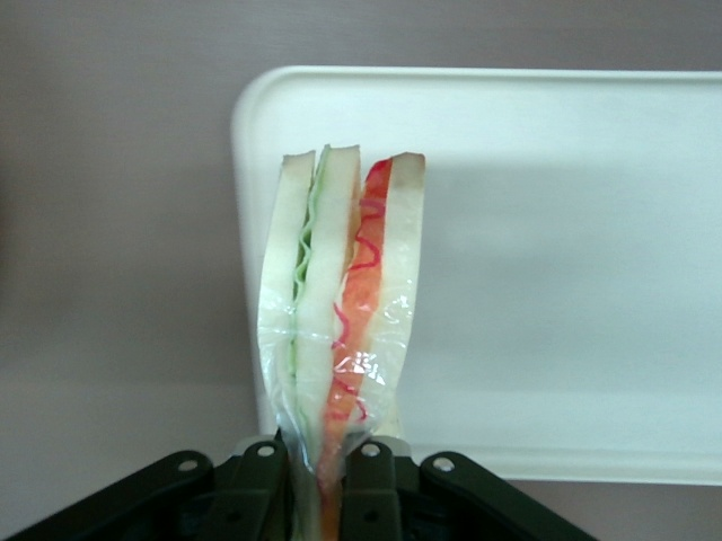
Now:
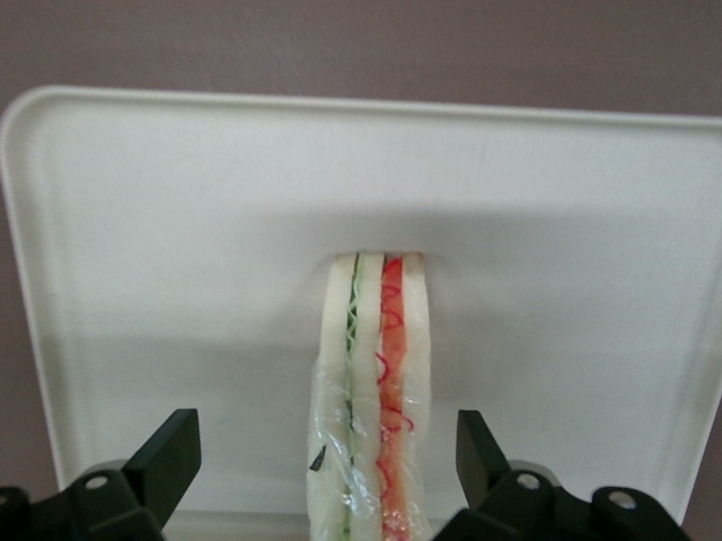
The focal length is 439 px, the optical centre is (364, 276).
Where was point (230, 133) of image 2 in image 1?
[446, 103]
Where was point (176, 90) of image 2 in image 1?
[398, 63]
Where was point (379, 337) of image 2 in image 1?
moved
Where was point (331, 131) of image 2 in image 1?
[540, 98]
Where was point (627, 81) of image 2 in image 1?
out of view
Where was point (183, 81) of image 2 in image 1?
[405, 55]
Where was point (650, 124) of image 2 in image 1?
out of view
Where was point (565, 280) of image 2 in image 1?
out of view
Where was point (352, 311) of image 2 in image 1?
moved
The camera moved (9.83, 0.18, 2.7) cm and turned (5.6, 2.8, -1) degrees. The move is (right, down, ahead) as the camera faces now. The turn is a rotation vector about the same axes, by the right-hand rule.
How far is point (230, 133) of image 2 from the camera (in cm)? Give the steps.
Match in image 1: (446, 103)
Lens distortion: small
Without the rotation = (446, 103) rotated by (-5.6, -2.8, 1) degrees = (424, 153)
Shift in x = 424 - 230 = 194 px
Pixels from centre = 424 - 364 = 60 px
Depth = (focal length * move right - pixels from centre * move ahead) / shift = (439 * 9.83 - 60 * 2.7) / 194 = (4315.37 - 162) / 194 = 4153.37 / 194 = 21.4 cm
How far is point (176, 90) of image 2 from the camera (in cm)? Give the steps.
Match in image 1: (398, 63)
Lens distortion: small
Without the rotation = (398, 63) rotated by (-5.6, -2.8, 1) degrees = (379, 115)
Shift in x = 379 - 176 = 203 px
Pixels from centre = 379 - 364 = 15 px
Depth = (focal length * move right - pixels from centre * move ahead) / shift = (439 * 9.83 - 15 * 2.7) / 203 = (4315.37 - 40.5) / 203 = 4274.87 / 203 = 21.1 cm
